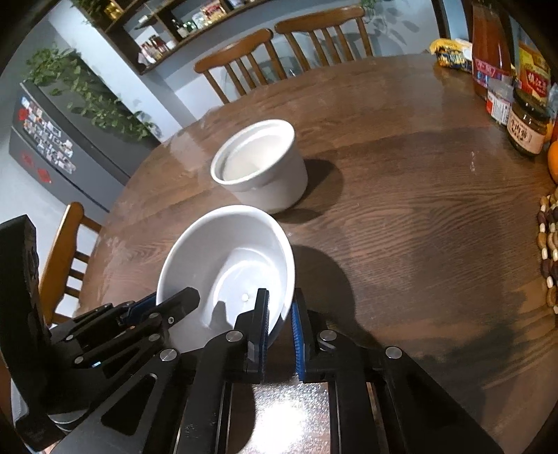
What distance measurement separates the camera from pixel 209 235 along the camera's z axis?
0.170m

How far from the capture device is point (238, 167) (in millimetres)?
206

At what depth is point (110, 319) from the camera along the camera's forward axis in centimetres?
11.5

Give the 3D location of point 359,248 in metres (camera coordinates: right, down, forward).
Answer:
(0.065, 0.007, 0.161)

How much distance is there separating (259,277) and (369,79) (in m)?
0.378

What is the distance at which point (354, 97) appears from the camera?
0.263m

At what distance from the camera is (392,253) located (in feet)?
0.480

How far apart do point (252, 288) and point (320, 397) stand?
99 millimetres

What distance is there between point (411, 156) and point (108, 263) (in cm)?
55.3

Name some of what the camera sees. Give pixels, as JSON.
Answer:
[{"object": "chair", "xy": [66, 258]}]

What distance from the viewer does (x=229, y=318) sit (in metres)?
0.161

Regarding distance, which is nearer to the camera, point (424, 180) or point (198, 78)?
point (424, 180)

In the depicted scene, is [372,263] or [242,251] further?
[242,251]

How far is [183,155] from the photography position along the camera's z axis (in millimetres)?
410

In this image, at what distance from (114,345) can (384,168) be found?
25.3 cm

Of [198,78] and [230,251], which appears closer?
[230,251]

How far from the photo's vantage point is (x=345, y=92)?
0.281 metres

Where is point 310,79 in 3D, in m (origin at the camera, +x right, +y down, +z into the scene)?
(0.069, -0.333, 0.357)
